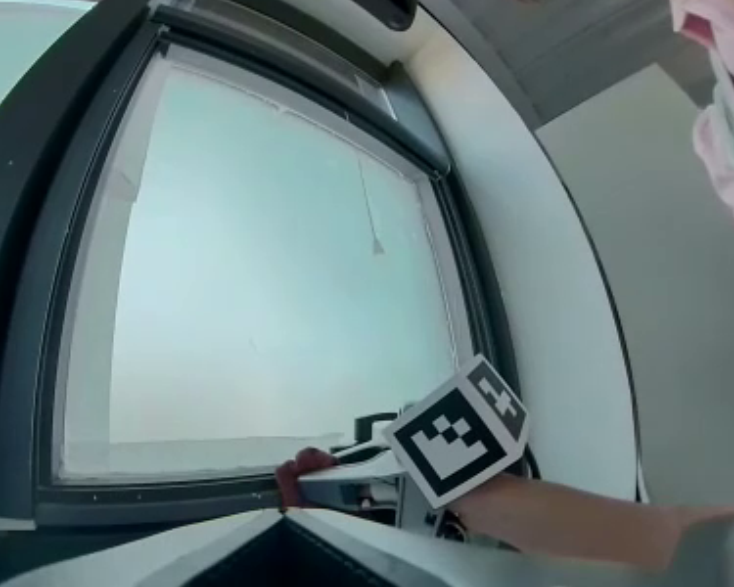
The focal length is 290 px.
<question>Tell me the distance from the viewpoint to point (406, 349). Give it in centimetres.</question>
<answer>About 60.8 centimetres from the camera.</answer>
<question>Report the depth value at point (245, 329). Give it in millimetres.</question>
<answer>The camera is 371 millimetres from point (245, 329).</answer>
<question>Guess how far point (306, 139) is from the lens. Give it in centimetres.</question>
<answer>Looks like 69.0 centimetres.</answer>
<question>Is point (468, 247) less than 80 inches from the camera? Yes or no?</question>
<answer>Yes</answer>
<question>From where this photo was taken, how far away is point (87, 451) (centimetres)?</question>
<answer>It's roughly 17.3 centimetres from the lens.</answer>
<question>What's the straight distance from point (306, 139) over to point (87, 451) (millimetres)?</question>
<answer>Roughly 741 millimetres in a straight line.</answer>
